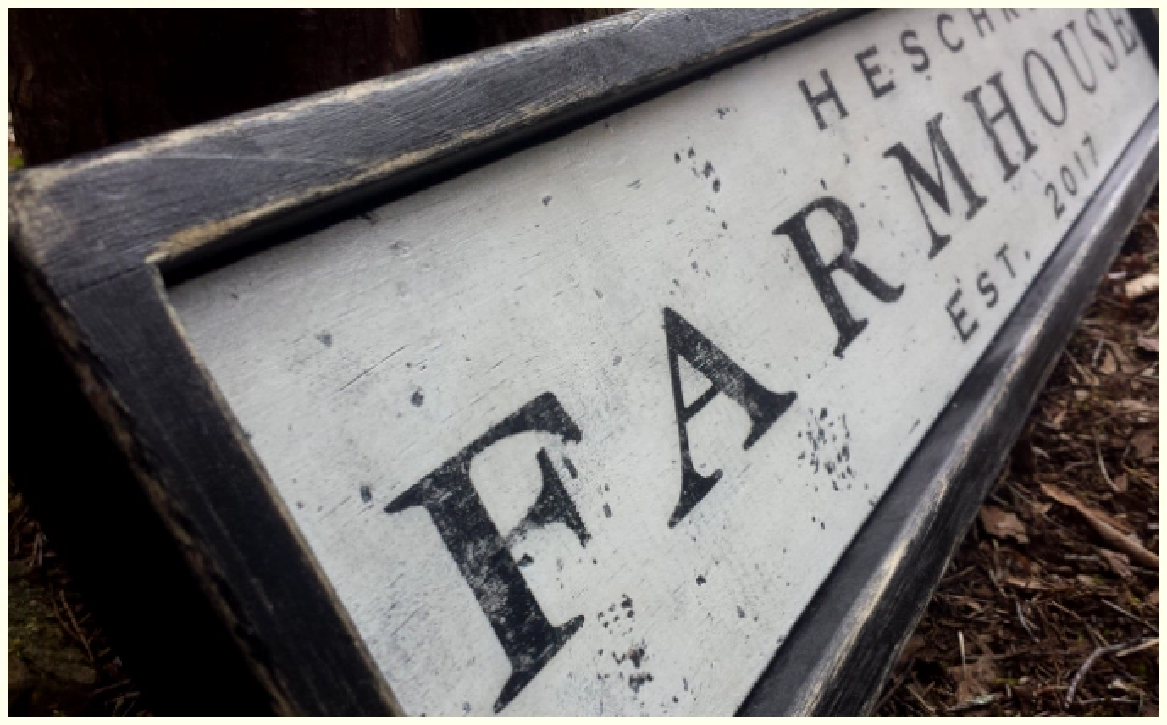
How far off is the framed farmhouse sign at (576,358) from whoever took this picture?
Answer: Approx. 59.1cm.
